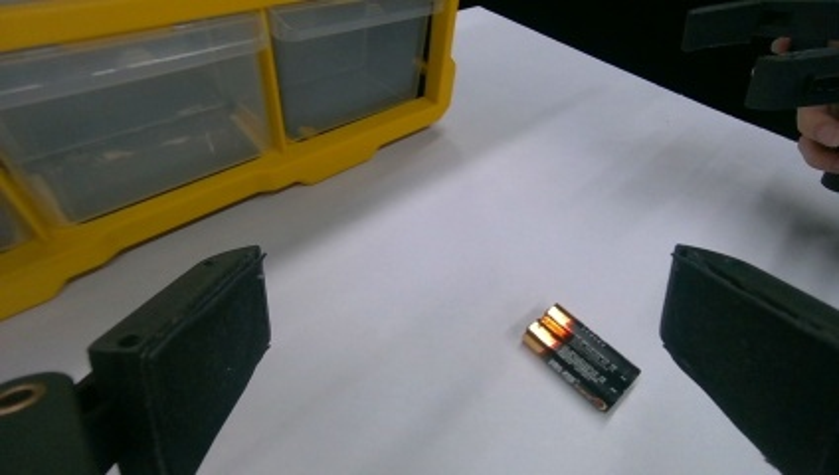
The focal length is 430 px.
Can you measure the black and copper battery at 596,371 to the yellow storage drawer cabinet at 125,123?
About 24.5 centimeters
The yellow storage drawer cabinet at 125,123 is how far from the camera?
About 19.5 centimeters
